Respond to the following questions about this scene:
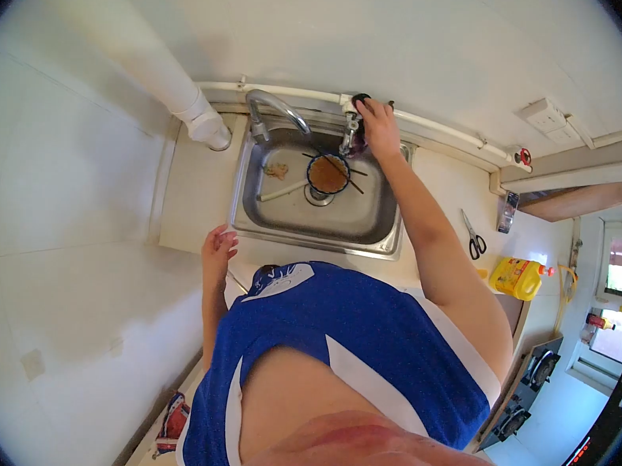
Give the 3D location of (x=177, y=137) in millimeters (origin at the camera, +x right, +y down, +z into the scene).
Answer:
(-451, -325, 684)

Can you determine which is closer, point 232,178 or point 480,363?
point 480,363

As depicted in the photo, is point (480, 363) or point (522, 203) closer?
point (480, 363)

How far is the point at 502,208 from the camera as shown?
2.318ft

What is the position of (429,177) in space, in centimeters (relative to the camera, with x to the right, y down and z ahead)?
(38.9, -18.0, 71.4)

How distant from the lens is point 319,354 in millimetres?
197

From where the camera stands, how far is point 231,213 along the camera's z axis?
2.304ft

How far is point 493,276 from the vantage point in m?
0.725

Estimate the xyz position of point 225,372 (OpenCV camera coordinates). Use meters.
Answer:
(-0.091, 0.151, 0.219)

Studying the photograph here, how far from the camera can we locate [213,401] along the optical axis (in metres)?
0.202

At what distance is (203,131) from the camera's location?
500 mm

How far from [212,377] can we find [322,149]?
755 millimetres

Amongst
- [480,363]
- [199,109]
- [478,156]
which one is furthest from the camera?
[478,156]

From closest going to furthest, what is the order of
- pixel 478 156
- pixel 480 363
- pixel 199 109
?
pixel 480 363 < pixel 199 109 < pixel 478 156

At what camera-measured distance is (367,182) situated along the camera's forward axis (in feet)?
2.816

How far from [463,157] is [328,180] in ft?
1.632

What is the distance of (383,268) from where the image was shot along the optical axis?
714 mm

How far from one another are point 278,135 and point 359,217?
40.0cm

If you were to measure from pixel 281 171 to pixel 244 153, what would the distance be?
0.189 meters

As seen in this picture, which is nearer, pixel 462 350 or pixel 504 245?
pixel 462 350

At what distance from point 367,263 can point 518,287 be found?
1.778 ft

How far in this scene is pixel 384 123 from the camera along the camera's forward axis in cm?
44.7

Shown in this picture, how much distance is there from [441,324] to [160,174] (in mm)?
823
